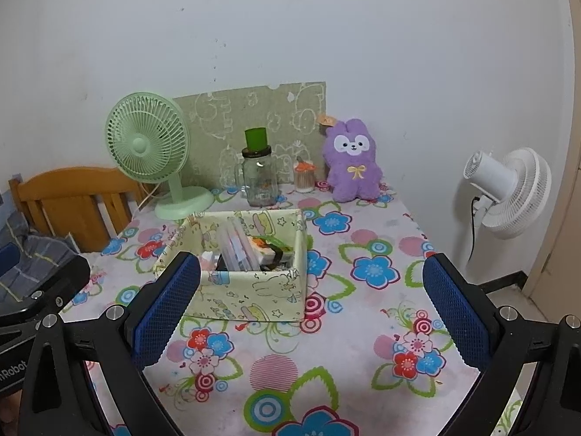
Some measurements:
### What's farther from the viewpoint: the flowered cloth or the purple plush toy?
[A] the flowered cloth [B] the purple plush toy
B

